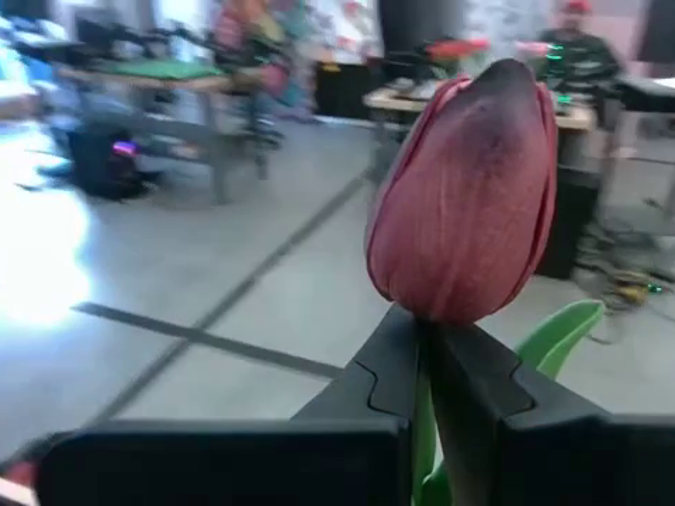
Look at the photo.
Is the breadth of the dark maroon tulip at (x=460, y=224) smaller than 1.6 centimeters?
No.
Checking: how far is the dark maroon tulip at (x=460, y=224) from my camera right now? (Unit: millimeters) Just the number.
87
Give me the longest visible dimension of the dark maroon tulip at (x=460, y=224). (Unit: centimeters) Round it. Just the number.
5
